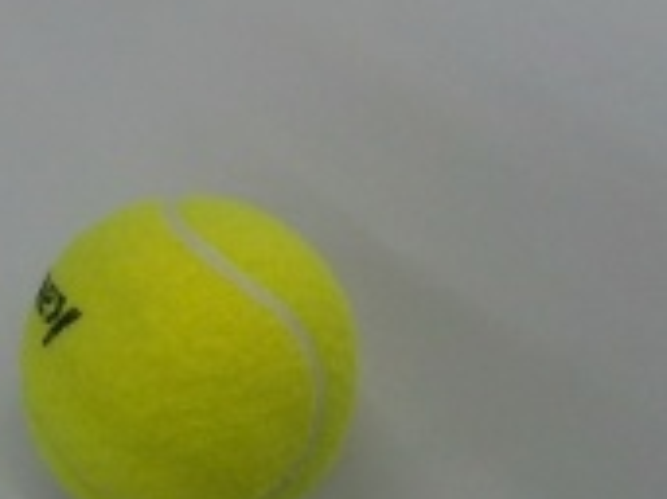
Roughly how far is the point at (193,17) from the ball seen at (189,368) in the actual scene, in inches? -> around 5.9in
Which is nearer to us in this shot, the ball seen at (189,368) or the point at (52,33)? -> the ball seen at (189,368)
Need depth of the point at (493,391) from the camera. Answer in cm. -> around 20.7cm
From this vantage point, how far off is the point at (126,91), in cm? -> around 24.4cm
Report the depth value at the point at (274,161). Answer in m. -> around 0.234m
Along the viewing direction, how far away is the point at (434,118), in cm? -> around 24.2cm
